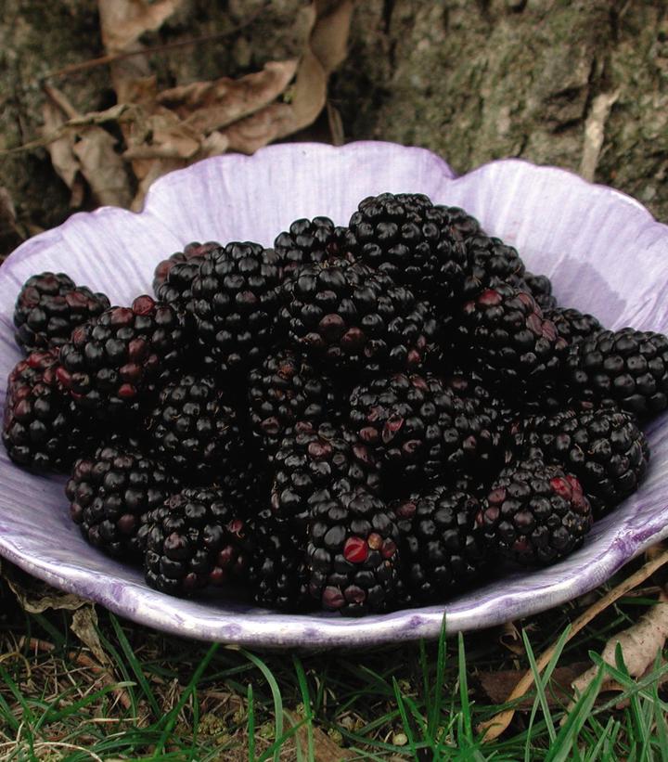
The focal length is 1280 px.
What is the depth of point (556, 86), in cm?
33.3
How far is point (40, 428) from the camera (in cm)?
26.5
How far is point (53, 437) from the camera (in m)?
0.27
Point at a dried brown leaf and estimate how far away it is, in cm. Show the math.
Position in the image: (226, 96)
Endpoints: (173, 110), (293, 75)
Size in pixels = √((293 - 173)² + (110 - 75)²) = 125 px
Actual size ≈ 3.6 cm
Depth = focal length · actual size / size in pixels = 1280 · 3.6 / 125 = 36.9 cm
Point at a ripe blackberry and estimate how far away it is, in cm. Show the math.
Position in the image: (355, 318)
Endpoints: (283, 296), (431, 342)
Size in pixels = √((431 - 283)² + (342 - 296)²) = 155 px
Actual size ≈ 3.1 cm
Depth = focal length · actual size / size in pixels = 1280 · 3.1 / 155 = 25.6 cm
